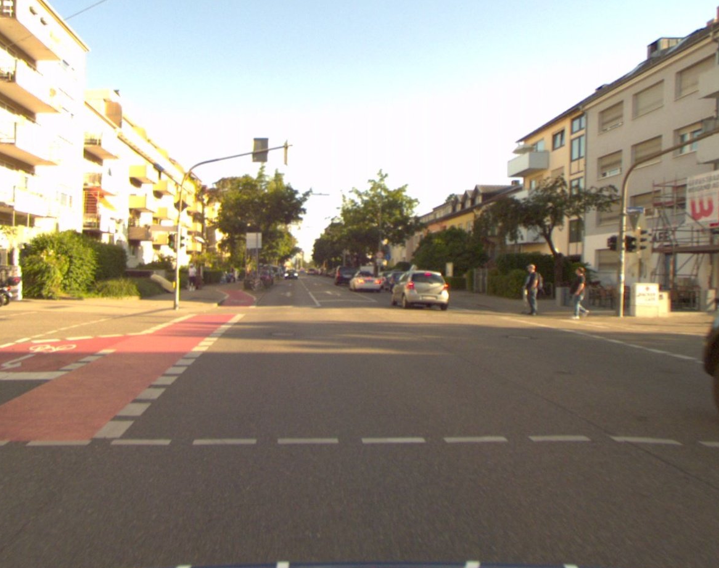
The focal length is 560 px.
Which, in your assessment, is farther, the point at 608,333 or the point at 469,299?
the point at 469,299

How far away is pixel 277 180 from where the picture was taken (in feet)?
146

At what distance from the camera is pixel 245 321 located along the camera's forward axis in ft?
54.1

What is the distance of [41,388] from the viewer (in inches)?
270

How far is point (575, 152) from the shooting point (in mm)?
40587

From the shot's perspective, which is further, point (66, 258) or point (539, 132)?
point (539, 132)

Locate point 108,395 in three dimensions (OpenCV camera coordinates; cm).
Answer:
(-319, 139, 667)

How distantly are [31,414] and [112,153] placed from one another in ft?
119

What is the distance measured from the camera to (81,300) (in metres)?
22.1

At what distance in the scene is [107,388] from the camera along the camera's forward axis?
704cm

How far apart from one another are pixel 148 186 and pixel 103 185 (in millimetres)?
17670

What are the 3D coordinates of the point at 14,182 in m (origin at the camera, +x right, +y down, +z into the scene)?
(-17.02, -4.99, 25.37)

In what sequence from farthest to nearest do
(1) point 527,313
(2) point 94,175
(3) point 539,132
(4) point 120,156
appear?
1. (3) point 539,132
2. (4) point 120,156
3. (2) point 94,175
4. (1) point 527,313

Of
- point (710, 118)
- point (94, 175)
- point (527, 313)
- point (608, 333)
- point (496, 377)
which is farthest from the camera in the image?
point (94, 175)

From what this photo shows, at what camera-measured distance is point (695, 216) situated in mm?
24827

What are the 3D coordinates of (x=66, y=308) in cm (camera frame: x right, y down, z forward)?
(-1106, 90, 1968)

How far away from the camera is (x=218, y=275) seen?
49024mm

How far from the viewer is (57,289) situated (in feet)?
72.5

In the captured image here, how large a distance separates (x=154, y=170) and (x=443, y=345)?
43.7 metres

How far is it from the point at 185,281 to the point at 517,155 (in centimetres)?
2727

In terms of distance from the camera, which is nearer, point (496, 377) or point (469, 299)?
point (496, 377)

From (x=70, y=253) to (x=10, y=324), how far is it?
9.86 meters

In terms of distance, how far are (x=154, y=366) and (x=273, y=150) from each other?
1302cm
